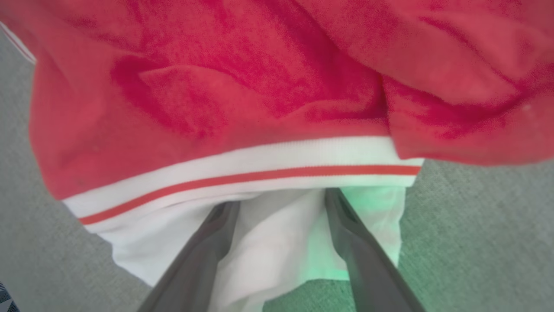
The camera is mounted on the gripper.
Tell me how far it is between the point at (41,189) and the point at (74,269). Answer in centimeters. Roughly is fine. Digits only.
4
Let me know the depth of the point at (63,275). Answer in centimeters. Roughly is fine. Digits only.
10
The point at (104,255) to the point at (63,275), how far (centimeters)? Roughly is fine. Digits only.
3
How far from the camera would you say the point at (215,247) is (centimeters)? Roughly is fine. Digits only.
8
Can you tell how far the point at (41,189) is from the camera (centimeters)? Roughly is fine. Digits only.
10
